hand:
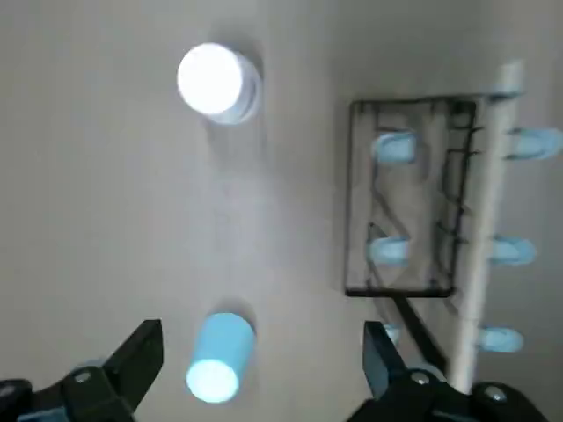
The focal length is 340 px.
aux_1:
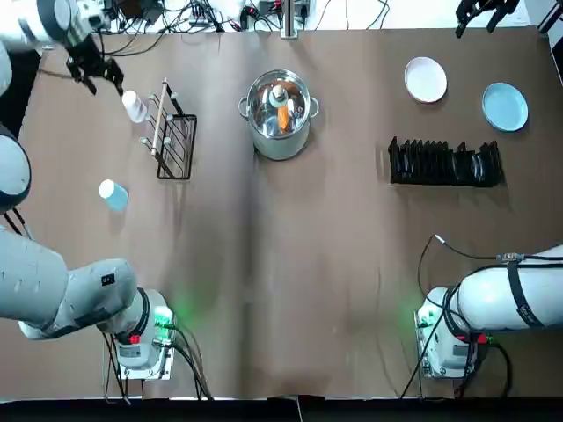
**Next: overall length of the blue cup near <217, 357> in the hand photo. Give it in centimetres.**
approximately 10.4 centimeters

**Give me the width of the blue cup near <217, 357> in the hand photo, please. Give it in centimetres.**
approximately 6.5 centimeters

